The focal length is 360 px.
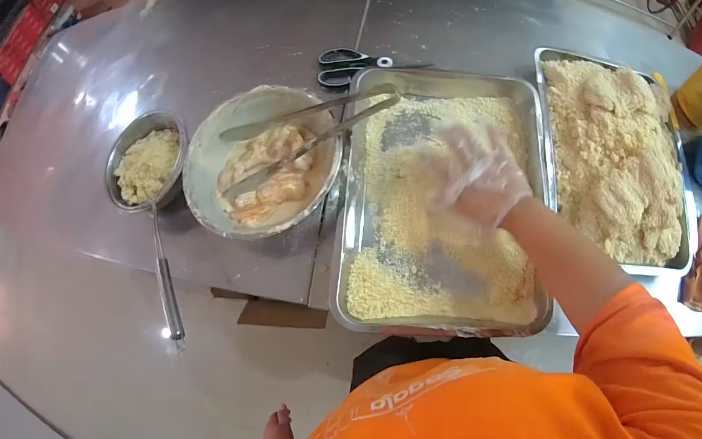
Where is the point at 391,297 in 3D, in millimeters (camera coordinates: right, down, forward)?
(52, 102, 455)

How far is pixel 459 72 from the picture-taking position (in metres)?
0.510

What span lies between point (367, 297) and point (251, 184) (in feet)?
0.729

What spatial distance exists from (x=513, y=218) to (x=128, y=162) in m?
0.597

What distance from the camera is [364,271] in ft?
1.532

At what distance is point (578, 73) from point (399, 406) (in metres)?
0.548

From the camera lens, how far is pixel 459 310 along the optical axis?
1.450 ft

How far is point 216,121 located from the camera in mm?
509

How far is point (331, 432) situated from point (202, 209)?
13.67 inches

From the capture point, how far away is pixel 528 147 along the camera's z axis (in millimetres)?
479

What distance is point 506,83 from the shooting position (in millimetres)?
501

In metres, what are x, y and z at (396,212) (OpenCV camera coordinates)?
(0.062, -0.009, 0.482)

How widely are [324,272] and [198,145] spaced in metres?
0.267

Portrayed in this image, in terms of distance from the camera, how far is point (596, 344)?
25.6 centimetres

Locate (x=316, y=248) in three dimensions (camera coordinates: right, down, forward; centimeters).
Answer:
(-4.9, 4.0, 49.5)

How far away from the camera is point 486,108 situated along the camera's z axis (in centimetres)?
51.8

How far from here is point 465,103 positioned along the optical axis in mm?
526
